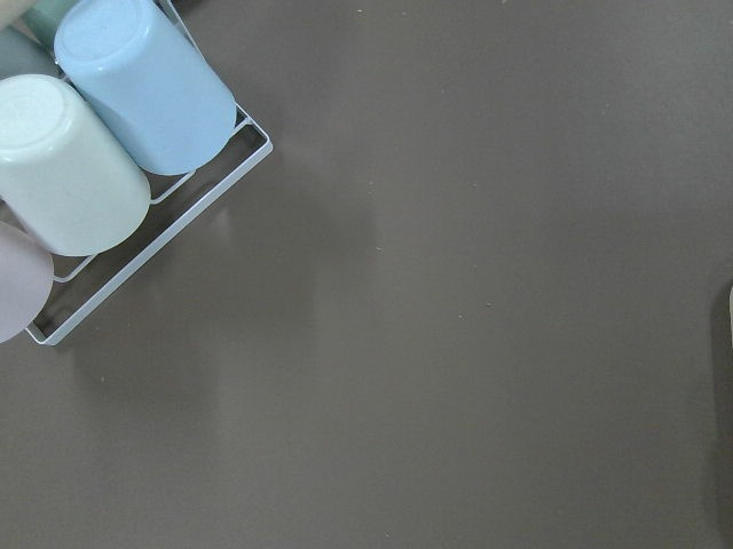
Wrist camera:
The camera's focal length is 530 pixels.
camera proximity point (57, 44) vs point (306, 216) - Point (57, 44).
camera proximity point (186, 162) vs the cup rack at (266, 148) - Point (186, 162).
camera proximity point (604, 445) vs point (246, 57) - Point (604, 445).
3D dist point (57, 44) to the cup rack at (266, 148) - 16 cm.
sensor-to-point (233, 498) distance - 37 cm.
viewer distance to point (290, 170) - 41 cm.
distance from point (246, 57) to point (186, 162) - 16 cm.
